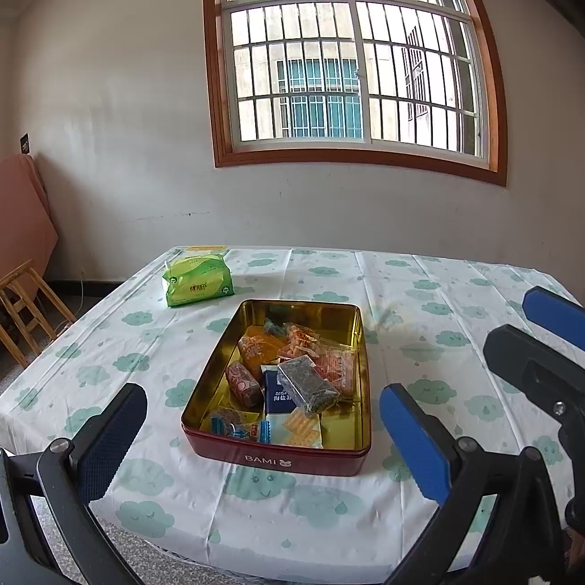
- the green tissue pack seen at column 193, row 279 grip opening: 90 mm
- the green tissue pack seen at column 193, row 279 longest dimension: 130 mm
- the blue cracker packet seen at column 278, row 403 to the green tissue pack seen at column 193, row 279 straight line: 321 mm
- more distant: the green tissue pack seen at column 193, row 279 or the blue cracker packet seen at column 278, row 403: the green tissue pack
